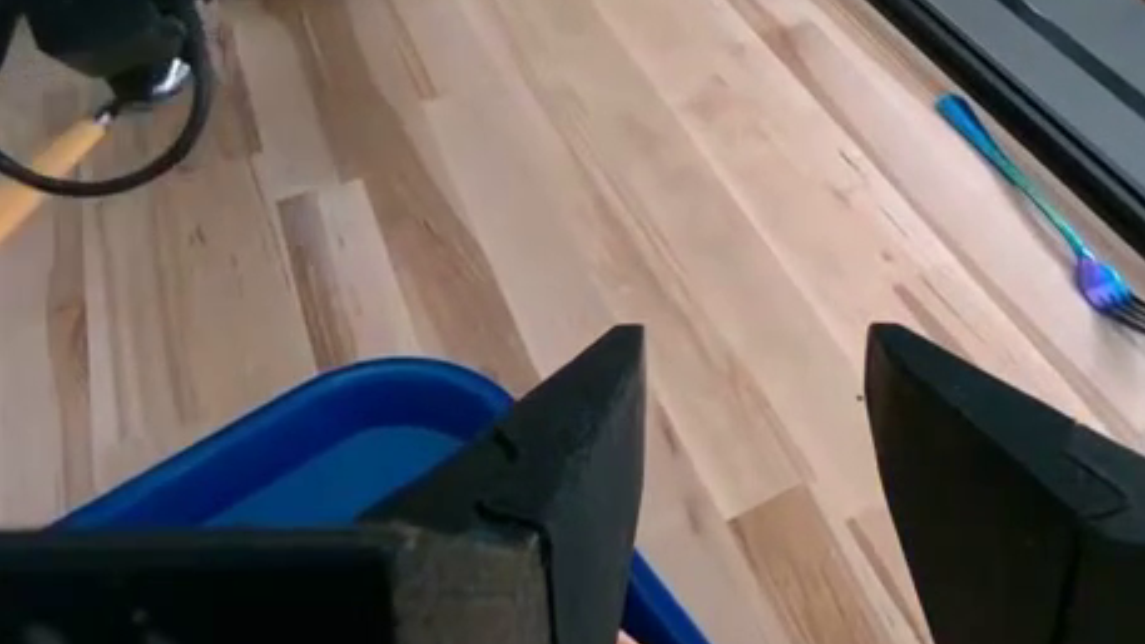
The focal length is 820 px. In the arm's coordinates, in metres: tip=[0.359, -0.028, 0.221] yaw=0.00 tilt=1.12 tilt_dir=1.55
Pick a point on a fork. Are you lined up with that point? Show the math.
Fork: at (1106, 289)
Going straight down, the gripper lands: below the picture
Error right in the picture: about 0.216 m
Error up in the picture: about 0.200 m
Picture right, in the arm's axes = (cos(yaw), sin(yaw)) = (cos(0.00), sin(0.00)) = (1.000, 0.000)
Picture up, in the arm's axes = (-sin(yaw), cos(yaw)) = (0.000, 1.000)
Move = error right * picture right + error up * picture up = 0.216 * (1.000, 0.000) + 0.200 * (0.000, 1.000) = (0.216, 0.200) m
New position = tip + move = (0.359, -0.028) + (0.216, 0.200) = (0.575, 0.172) m
Distance to move = sqrt(0.216^2 + 0.200^2) = 0.294 m
Lined up (within 0.02 m)? 0.294 >= 0.02, so no
